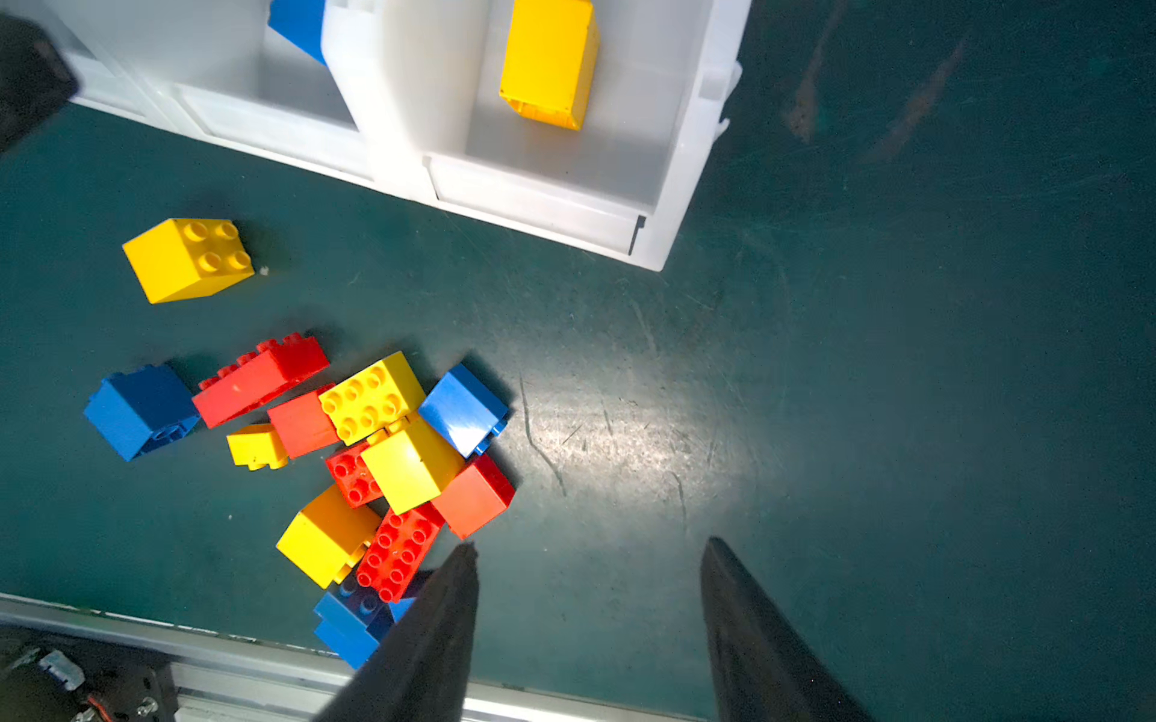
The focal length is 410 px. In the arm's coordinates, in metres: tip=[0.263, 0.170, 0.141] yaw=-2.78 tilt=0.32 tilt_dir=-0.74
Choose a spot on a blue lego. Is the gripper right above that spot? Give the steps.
Blue lego: pixel (463, 410)
Spot straight below the gripper: (613, 400)
Error right in the picture ≈ -0.083 m
Error up in the picture ≈ -0.004 m
Picture right, in the arm's axes = (cos(yaw), sin(yaw)) = (cos(-2.78), sin(-2.78)) = (-0.935, -0.354)
Picture up, in the arm's axes = (-sin(yaw), cos(yaw)) = (0.354, -0.935)
Move = error right · picture right + error up · picture up = -0.083 · (-0.935, -0.354) + (-0.004) · (0.354, -0.935) = (0.076, 0.033) m
Target = tip + move = (0.263, 0.170) + (0.076, 0.033) = (0.339, 0.203) m
Distance to move = √(0.076² + 0.033²) = 0.083 m
Lined up (within 0.02 m)? 0.083 ≥ 0.02, so no
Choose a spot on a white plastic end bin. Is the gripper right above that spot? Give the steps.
White plastic end bin: pixel (186, 66)
Spot straight below the gripper: (613, 400)
Error right in the picture ≈ -0.197 m
Error up in the picture ≈ 0.154 m
Picture right, in the arm's axes = (cos(yaw), sin(yaw)) = (cos(-2.78), sin(-2.78)) = (-0.935, -0.354)
Picture up, in the arm's axes = (-sin(yaw), cos(yaw)) = (0.354, -0.935)
Move = error right · picture right + error up · picture up = -0.197 · (-0.935, -0.354) + 0.154 · (0.354, -0.935) = (0.239, -0.074) m
Target = tip + move = (0.263, 0.170) + (0.239, -0.074) = (0.502, 0.096) m
Distance to move = √(0.239² + (-0.074)²) = 0.250 m
Lined up (within 0.02 m)? 0.250 ≥ 0.02, so no
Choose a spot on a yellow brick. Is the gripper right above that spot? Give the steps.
Yellow brick: pixel (190, 259)
Spot straight below the gripper: (613, 400)
Error right in the picture ≈ -0.225 m
Error up in the picture ≈ 0.071 m
Picture right, in the arm's axes = (cos(yaw), sin(yaw)) = (cos(-2.78), sin(-2.78)) = (-0.935, -0.354)
Picture up, in the arm's axes = (-sin(yaw), cos(yaw)) = (0.354, -0.935)
Move = error right · picture right + error up · picture up = -0.225 · (-0.935, -0.354) + 0.071 · (0.354, -0.935) = (0.236, 0.013) m
Target = tip + move = (0.263, 0.170) + (0.236, 0.013) = (0.499, 0.183) m
Distance to move = √(0.236² + 0.013²) = 0.236 m
Lined up (within 0.02 m)? 0.236 ≥ 0.02, so no
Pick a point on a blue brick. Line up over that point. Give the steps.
Blue brick: pixel (294, 28)
Spot straight below the gripper: (613, 400)
Error right in the picture ≈ -0.141 m
Error up in the picture ≈ 0.164 m
Picture right, in the arm's axes = (cos(yaw), sin(yaw)) = (cos(-2.78), sin(-2.78)) = (-0.935, -0.354)
Picture up, in the arm's axes = (-sin(yaw), cos(yaw)) = (0.354, -0.935)
Move = error right · picture right + error up · picture up = -0.141 · (-0.935, -0.354) + 0.164 · (0.354, -0.935) = (0.190, -0.103) m
Target = tip + move = (0.263, 0.170) + (0.190, -0.103) = (0.453, 0.067) m
Distance to move = √(0.190² + (-0.103)²) = 0.216 m
Already lined up (within 0.02 m)? 0.216 ≥ 0.02, so no
